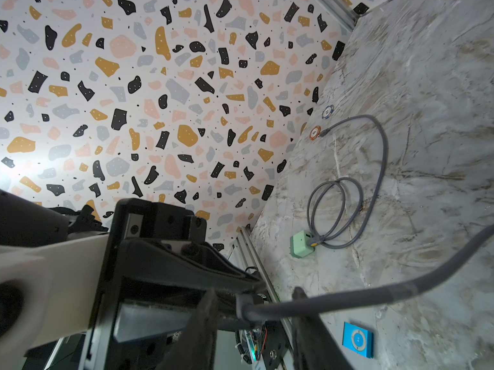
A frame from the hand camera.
Prompt: Where does the green charger at 300,243 sit laterally compared with the fingertips in m? Digits only. Positive means right.
Response: 0.091

Prompt: In the direction the gripper is pointing, how far off is the green charger at 300,243 in m? Digits only.
Response: 0.271

